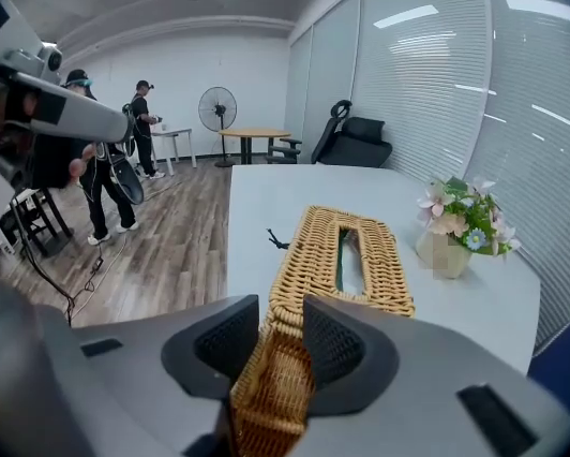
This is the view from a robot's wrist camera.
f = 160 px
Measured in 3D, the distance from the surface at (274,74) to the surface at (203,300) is 3.75 meters.
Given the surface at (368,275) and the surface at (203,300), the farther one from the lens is the surface at (203,300).
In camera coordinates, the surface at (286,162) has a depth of 1.17 meters.
